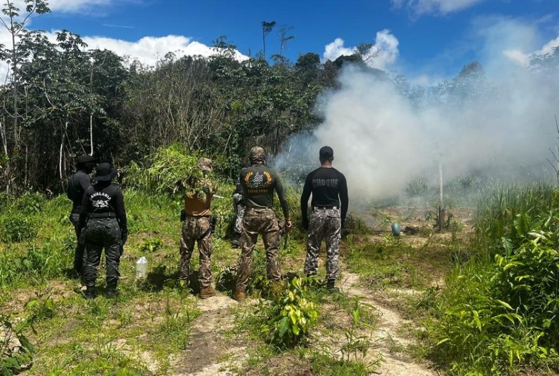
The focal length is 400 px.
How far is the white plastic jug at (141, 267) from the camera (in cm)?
556.2
